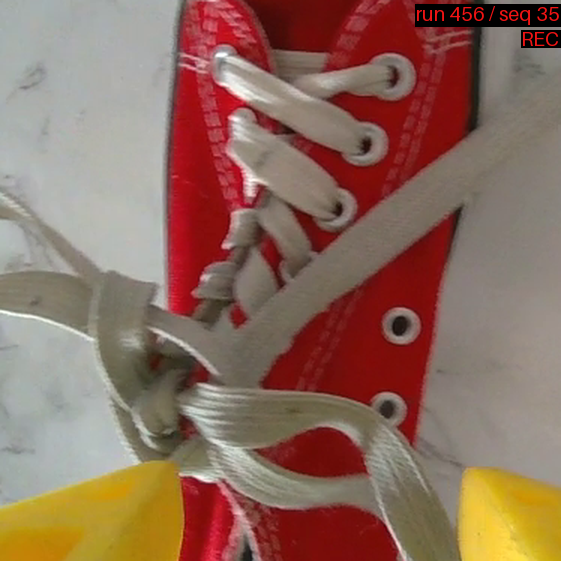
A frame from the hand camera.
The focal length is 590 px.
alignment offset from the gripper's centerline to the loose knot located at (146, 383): left by 1.4 in, up by 0.1 in
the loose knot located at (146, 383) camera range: 4.6 in
